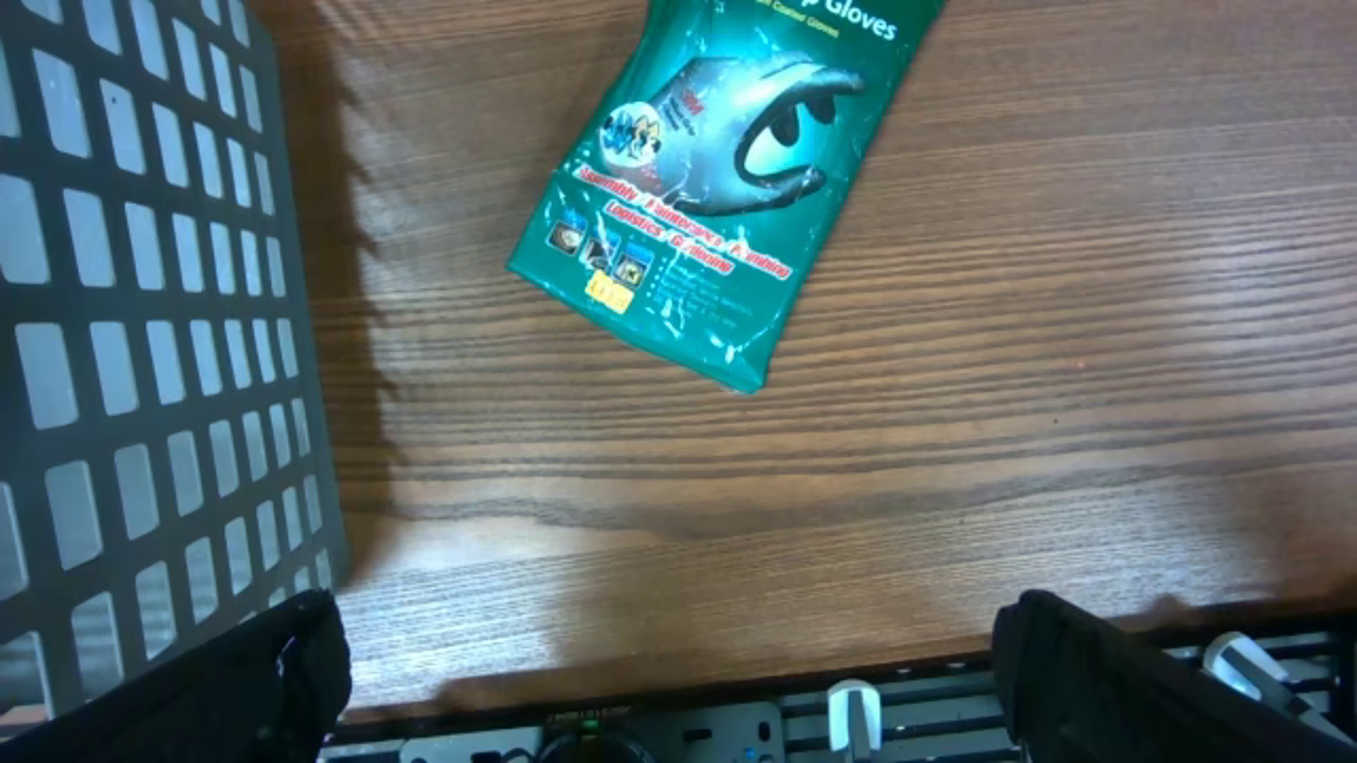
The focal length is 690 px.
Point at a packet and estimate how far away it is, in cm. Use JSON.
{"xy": [681, 223], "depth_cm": 33.5}
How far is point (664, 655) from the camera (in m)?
0.376
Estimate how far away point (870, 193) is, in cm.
35.2
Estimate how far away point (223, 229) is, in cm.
25.9
